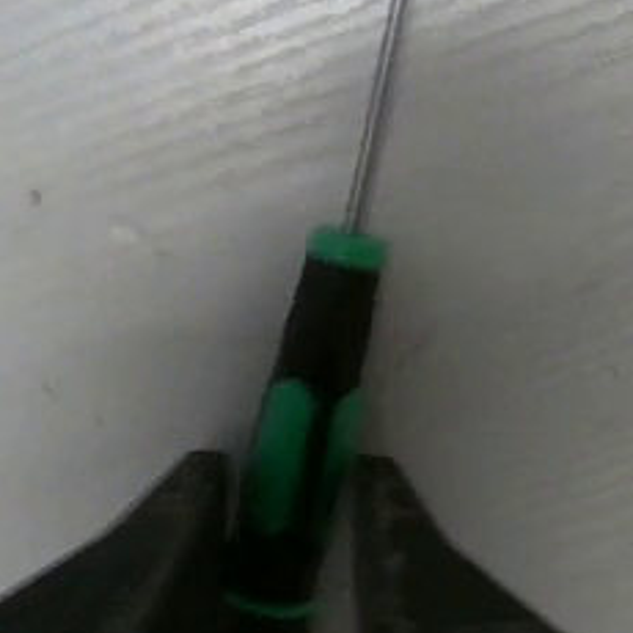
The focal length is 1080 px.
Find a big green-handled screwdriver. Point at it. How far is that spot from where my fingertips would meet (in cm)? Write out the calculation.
Where the fingertips would meet: at (290, 476), depth ≈ 14.9 cm
Big green-handled screwdriver: at (309, 419), depth ≈ 14.0 cm
Ahead = object depth - fingertip depth = 14.0 - 14.9 = -0.9 cm
Right of the fingertips ≈ 0.3 cm
Down from the fingertips ≈ -0.8 cm
Straight-line distance = √(ahead² + right² + down²) = √((-0.9)² + 0.3² + (-0.8)²) = 1.2 cm
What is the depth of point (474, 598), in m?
0.093
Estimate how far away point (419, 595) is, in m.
0.093
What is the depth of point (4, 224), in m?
0.145
